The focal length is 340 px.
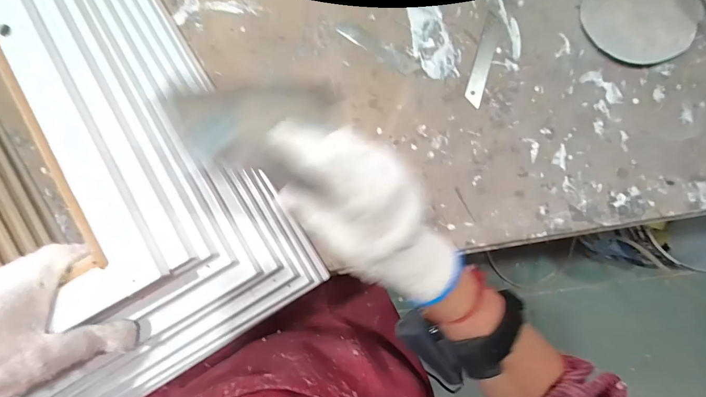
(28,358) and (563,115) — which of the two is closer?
(28,358)

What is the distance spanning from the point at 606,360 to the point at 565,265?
459 millimetres

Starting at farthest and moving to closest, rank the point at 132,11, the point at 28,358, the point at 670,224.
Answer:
the point at 670,224, the point at 132,11, the point at 28,358

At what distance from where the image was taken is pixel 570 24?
0.363 meters

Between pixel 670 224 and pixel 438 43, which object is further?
pixel 670 224

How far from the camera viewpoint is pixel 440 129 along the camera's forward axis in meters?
0.361

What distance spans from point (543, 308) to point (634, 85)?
0.917m

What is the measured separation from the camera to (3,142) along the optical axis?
0.368m

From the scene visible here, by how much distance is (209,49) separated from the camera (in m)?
0.378

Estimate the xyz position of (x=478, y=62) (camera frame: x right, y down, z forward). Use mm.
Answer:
(134, -145, 366)

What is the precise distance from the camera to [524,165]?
35.5 centimetres

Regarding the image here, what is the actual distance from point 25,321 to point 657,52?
58.7 cm

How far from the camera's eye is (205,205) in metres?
0.289

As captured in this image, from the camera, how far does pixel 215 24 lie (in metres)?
0.380

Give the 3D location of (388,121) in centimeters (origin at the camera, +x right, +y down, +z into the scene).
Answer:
(3.8, -8.1, 36.5)

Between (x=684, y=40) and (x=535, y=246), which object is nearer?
(x=684, y=40)

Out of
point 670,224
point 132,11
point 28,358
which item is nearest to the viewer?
point 28,358

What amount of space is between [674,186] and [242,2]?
1.629 feet

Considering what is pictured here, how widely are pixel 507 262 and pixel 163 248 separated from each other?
43.19 inches

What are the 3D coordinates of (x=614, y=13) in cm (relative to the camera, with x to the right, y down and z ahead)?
(27.7, -19.6, 36.0)

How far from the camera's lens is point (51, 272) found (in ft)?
0.794

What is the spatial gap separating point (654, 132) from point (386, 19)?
0.999 ft

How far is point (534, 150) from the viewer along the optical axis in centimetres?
35.6
